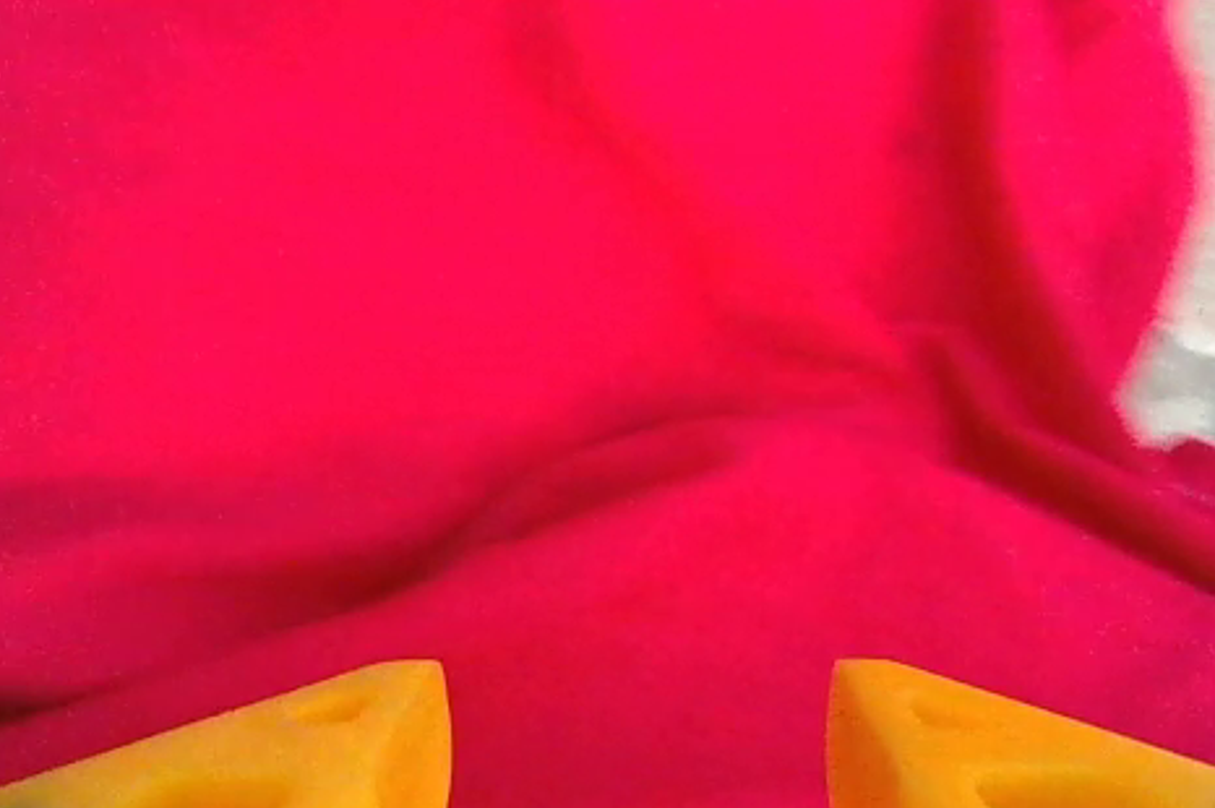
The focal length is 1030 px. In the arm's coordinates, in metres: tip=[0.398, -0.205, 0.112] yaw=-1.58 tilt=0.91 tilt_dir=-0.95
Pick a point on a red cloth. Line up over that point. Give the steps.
Red cloth: pixel (520, 194)
Going straight down, the gripper lands at: (220, 581)
Offset right in the picture ≈ 0.054 m
Offset up in the picture ≈ 0.066 m
Picture right, in the arm's axes = (cos(yaw), sin(yaw)) = (cos(-1.58), sin(-1.58)) = (-0.009, -1.000)
Picture up, in the arm's axes = (-sin(yaw), cos(yaw)) = (1.000, -0.009)
Move = offset right · picture right + offset up · picture up = 0.054 · (-0.009, -1.000) + 0.066 · (1.000, -0.009) = (0.066, -0.055) m
Target = tip + move = (0.398, -0.205) + (0.066, -0.055) = (0.464, -0.260) m
Distance to move = √(0.066² + (-0.055)²) = 0.086 m
Lined up to begin with (within 0.02 m)? 0.086 ≥ 0.02, so no
